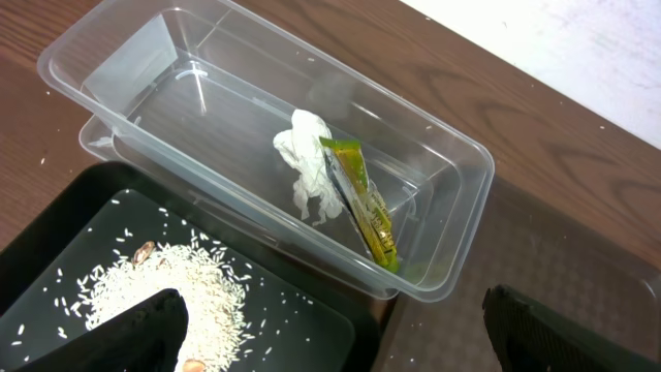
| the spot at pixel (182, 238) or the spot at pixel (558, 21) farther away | The spot at pixel (558, 21). |
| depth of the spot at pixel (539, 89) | 46 centimeters. |
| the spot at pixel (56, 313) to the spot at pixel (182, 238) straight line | 10 centimeters. |
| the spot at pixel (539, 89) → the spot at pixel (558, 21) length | 9 centimeters. |
